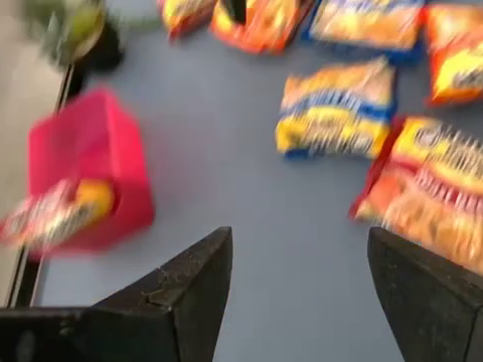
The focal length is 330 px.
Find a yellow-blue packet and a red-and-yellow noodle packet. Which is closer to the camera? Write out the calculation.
Yellow-blue packet: pixel (370, 28), depth ≈ 35.2 cm
Red-and-yellow noodle packet: pixel (54, 214), depth ≈ 31.3 cm
Compare the depths: 31.3 < 35.2
Closer to the camera: red-and-yellow noodle packet
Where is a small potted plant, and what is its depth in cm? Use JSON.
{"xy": [70, 25], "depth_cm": 44.7}
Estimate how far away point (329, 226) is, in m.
0.320
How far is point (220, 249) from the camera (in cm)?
8.7
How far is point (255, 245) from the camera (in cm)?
33.8
